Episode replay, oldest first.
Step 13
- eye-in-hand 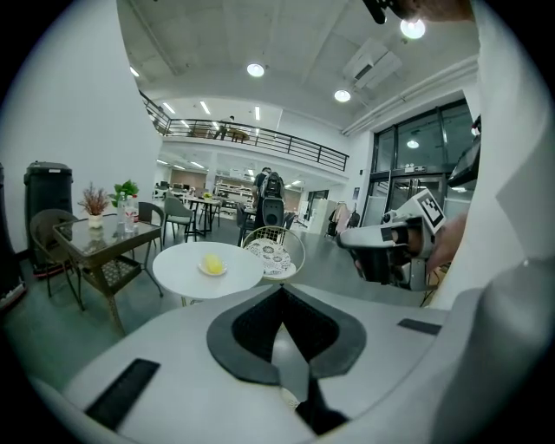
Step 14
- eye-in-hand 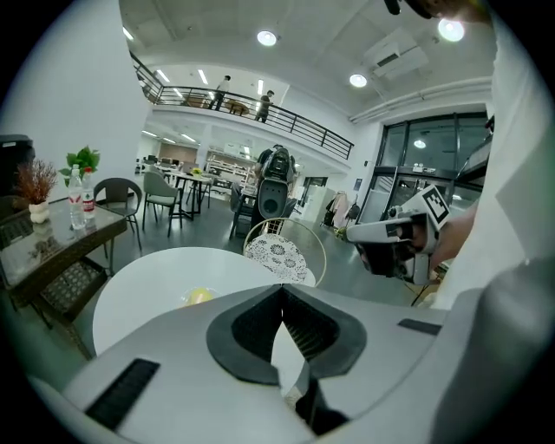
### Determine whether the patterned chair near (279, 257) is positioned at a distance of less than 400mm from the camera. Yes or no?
No.

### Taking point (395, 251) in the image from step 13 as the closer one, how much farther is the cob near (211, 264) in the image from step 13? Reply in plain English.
The cob near (211, 264) in the image from step 13 is farther by 305mm.

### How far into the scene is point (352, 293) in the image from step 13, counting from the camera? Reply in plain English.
I'd estimate 1776mm.

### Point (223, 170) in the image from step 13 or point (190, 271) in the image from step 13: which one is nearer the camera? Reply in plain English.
The closer one is point (190, 271) in the image from step 13.

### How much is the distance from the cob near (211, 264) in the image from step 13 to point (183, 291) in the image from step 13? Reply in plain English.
About 153mm.

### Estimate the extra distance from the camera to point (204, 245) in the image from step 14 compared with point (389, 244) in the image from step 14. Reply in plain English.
My estimate is 1434mm.

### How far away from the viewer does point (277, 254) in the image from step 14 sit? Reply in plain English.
Estimated at 871mm.

